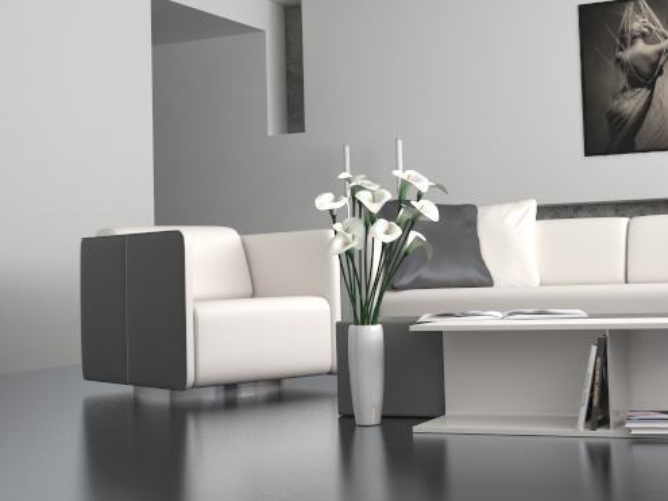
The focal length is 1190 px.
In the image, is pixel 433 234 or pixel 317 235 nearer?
pixel 317 235

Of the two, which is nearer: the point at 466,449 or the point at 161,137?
the point at 466,449

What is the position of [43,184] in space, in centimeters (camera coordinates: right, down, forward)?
(-159, -37, 663)

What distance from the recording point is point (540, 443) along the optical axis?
3242 mm

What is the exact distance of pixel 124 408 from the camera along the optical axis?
4.50 m

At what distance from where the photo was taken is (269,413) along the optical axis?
4.16 m

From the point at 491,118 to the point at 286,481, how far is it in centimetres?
544

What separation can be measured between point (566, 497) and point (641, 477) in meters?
0.28

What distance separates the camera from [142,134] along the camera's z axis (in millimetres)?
7422

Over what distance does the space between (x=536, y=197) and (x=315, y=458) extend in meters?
4.93

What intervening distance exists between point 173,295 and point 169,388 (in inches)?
14.2

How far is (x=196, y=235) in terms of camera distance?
17.5ft

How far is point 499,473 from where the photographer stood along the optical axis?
2.81 meters

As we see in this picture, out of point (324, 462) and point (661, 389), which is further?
point (661, 389)

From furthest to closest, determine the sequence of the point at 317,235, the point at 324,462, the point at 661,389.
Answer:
the point at 317,235 > the point at 661,389 > the point at 324,462

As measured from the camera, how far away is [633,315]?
12.2 ft

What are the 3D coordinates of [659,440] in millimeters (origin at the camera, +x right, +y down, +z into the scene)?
(881, 514, 3203)

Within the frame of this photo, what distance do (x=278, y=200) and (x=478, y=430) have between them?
5.39 m

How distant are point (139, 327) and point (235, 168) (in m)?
4.18

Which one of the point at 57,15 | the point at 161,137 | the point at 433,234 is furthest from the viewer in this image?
the point at 161,137

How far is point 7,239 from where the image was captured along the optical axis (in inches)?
251

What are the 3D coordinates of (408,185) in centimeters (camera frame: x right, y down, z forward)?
(23, -20, 370)

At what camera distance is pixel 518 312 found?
12.6ft
